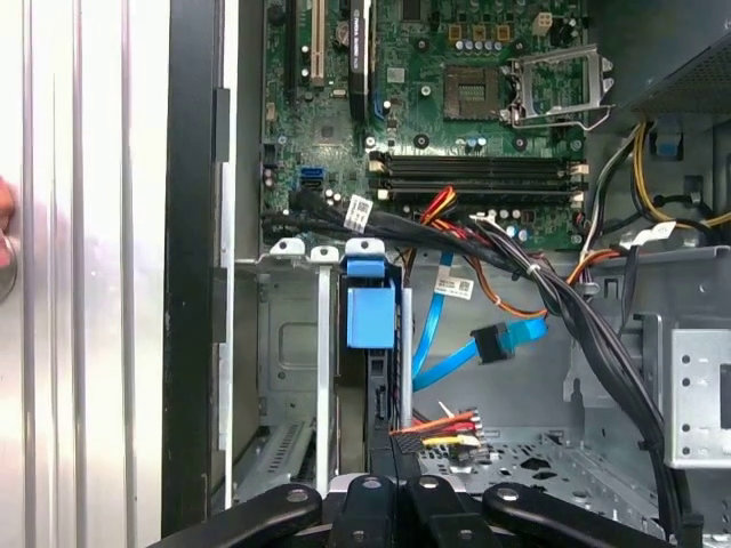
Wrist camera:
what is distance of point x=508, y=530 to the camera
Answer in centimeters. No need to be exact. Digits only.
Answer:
11
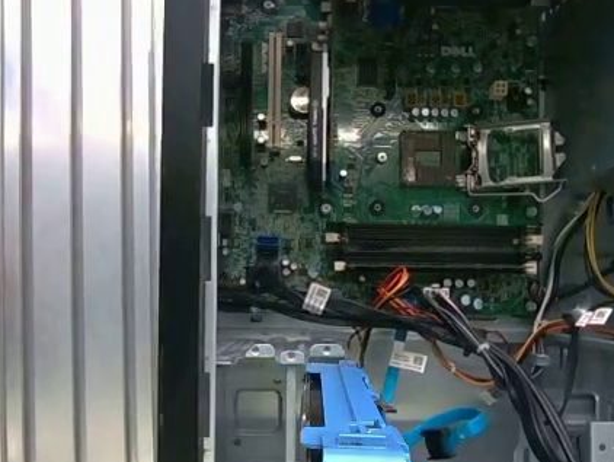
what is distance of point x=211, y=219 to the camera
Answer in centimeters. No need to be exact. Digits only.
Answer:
29
